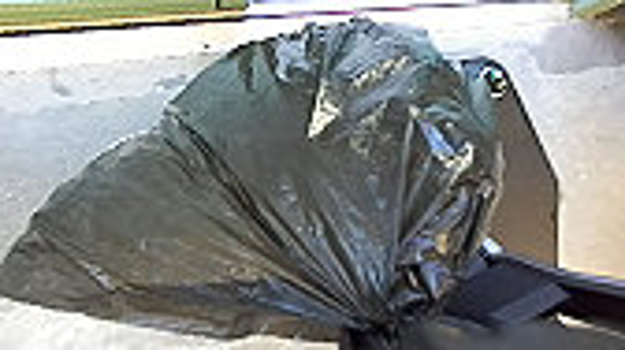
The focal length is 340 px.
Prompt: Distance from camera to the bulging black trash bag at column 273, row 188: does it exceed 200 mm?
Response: No

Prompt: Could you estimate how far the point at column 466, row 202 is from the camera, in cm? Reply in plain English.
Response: Looking through the camera, the point at column 466, row 202 is about 14.6 cm away.

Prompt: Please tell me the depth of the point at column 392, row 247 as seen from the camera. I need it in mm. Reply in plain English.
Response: The range from the camera to the point at column 392, row 247 is 132 mm.

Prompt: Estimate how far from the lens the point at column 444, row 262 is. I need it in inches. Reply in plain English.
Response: The distance from the camera to the point at column 444, row 262 is 5.4 in.

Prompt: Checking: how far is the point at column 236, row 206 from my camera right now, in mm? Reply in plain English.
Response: The point at column 236, row 206 is at a depth of 157 mm.

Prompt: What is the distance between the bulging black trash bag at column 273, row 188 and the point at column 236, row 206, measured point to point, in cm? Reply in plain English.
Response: The estimated distance from the point at column 236, row 206 to the bulging black trash bag at column 273, row 188 is 2.1 cm.

